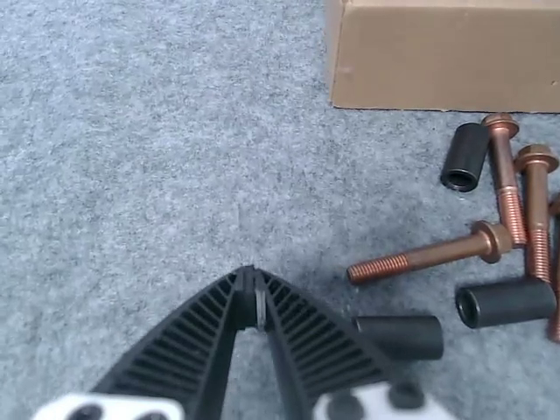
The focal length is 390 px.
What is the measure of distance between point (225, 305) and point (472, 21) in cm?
17.1

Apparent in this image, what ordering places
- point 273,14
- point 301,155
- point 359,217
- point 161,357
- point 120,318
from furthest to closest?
point 273,14 → point 301,155 → point 359,217 → point 120,318 → point 161,357

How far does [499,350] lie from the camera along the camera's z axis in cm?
17.0

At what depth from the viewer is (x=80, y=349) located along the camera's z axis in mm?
172

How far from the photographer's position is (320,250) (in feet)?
0.635

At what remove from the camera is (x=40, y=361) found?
0.170 meters

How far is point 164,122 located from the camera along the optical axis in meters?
0.236

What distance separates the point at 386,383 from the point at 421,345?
8.6 cm

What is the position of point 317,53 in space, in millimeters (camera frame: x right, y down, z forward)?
(26, -104, 264)

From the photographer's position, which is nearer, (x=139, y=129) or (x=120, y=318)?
(x=120, y=318)

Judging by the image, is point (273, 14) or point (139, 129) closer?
point (139, 129)

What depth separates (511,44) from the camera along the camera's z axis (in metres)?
0.194

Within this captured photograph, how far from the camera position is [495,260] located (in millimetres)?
182

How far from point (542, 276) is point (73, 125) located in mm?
259

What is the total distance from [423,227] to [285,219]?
69 millimetres

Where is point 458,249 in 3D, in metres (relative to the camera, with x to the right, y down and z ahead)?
(0.083, 0.018, 0.182)

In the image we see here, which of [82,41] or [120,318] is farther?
[82,41]

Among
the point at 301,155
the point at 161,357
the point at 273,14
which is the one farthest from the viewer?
the point at 273,14

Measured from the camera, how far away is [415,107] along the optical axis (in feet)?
0.770

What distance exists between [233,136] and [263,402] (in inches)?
5.53

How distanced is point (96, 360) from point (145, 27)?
8.73 inches

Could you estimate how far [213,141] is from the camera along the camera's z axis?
228 mm

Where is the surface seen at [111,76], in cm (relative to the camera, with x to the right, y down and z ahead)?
(-10.7, -8.6, 25.5)
